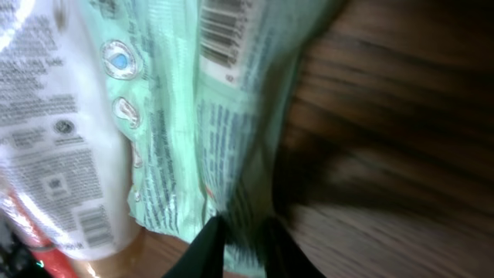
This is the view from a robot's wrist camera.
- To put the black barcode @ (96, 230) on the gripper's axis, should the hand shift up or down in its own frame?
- It's down.
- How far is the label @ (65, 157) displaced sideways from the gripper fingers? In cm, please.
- 8.6 cm to the left, approximately.
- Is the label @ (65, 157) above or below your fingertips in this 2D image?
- The label @ (65, 157) appears above the fingertips in the 2D image.
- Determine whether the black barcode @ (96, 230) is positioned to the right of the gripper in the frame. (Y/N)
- N.
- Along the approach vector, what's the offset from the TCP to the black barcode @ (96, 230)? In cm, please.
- About 3.4 cm.
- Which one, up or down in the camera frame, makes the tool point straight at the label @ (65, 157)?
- Up in the wrist-cam view.
